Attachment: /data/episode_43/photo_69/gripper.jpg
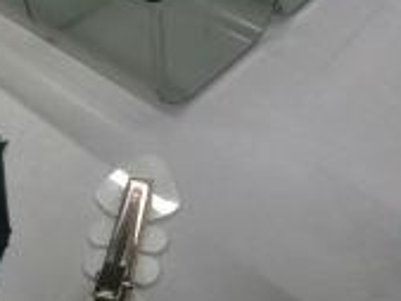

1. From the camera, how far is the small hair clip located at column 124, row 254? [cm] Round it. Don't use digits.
Twelve centimetres
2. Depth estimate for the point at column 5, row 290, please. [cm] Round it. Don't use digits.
Twelve centimetres
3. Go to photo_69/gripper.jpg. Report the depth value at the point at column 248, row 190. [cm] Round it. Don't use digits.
Fourteen centimetres
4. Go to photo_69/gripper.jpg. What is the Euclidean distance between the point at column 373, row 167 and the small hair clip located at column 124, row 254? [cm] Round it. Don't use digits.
Seven centimetres
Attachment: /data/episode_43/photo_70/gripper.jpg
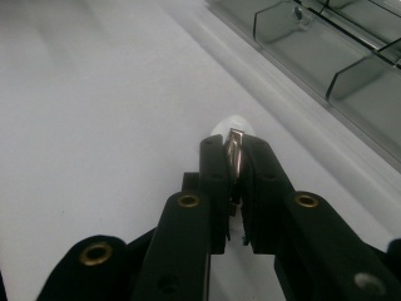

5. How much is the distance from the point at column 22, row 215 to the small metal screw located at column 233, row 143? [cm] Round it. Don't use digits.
Ten centimetres
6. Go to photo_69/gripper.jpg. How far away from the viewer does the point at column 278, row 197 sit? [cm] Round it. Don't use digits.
Fourteen centimetres
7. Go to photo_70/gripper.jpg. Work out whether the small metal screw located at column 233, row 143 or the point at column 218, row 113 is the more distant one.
The point at column 218, row 113
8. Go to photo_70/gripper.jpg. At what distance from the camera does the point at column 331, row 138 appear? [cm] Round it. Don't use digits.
Thirteen centimetres
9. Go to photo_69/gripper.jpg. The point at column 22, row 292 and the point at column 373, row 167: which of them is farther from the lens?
The point at column 373, row 167
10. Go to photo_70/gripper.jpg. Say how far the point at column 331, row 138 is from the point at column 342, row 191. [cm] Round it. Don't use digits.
Three centimetres
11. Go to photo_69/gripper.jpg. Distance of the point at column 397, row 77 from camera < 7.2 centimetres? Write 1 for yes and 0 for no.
0
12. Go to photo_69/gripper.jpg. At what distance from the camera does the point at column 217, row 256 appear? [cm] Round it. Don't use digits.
Thirteen centimetres
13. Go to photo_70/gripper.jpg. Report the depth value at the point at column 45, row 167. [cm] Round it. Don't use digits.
Fourteen centimetres
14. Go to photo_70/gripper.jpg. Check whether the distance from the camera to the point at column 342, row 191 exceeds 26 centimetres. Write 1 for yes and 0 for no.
0
